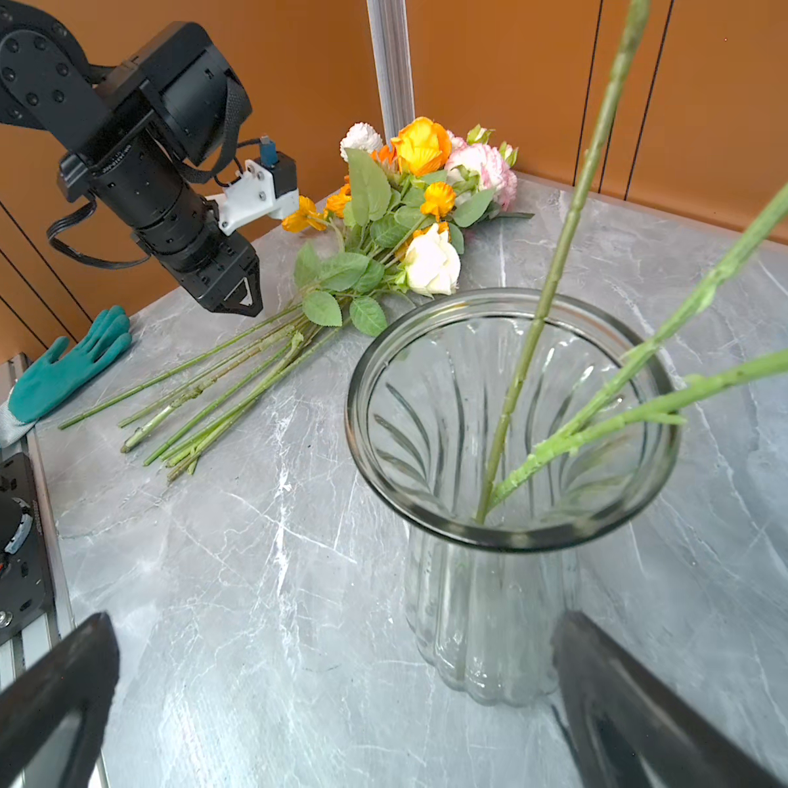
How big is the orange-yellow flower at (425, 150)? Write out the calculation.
True span ≈ 5.9 cm
Edges: (407, 126), (439, 168)
Span in the image = √((439 − 407)² + (168 − 126)²) = 53 px
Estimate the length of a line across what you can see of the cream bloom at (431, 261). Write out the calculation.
True span ≈ 5.8 cm
Edges: (404, 268), (457, 255)
Span in the image = √((457 − 404)² + (268 − 255)²) = 55 px
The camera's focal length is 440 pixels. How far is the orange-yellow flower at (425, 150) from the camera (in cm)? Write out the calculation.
Depth = focal length × true span / span in the image = 440 × 5.9 / 53 = 49.0 cm
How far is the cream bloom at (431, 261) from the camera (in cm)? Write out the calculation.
Depth = focal length × true span / span in the image = 440 × 5.8 / 55 = 46.4 cm
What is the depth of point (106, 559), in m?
0.40
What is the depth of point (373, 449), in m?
0.15
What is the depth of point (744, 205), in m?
0.48
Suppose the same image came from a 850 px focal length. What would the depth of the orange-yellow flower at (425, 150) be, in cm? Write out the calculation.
Depth = focal length × true span / span in the image = 850 × 5.9 / 53 = 94.6 cm
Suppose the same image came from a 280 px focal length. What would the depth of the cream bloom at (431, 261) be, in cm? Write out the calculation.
Depth = focal length × true span / span in the image = 280 × 5.8 / 55 = 29.5 cm
